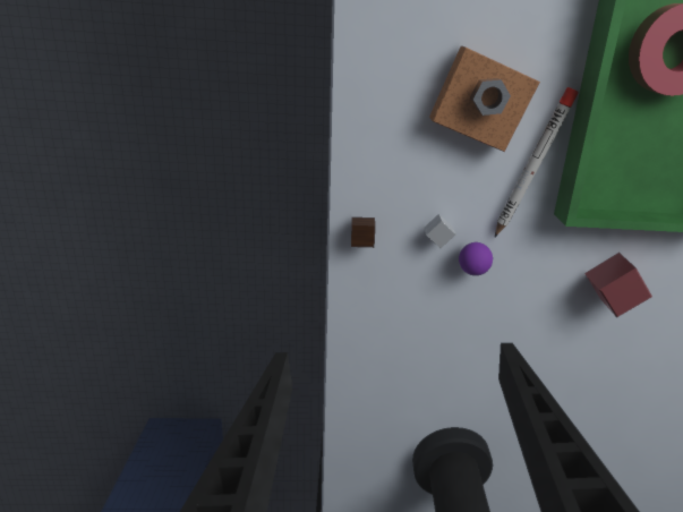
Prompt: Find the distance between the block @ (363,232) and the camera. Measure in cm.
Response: 47.3 centimeters

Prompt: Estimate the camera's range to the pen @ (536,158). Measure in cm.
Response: 45.1 centimeters

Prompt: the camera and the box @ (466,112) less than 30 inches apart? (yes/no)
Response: yes

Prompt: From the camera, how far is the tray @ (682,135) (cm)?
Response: 44.6 centimeters

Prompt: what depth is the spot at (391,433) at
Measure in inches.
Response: 23.4 inches

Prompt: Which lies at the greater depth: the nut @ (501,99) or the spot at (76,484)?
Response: the spot at (76,484)

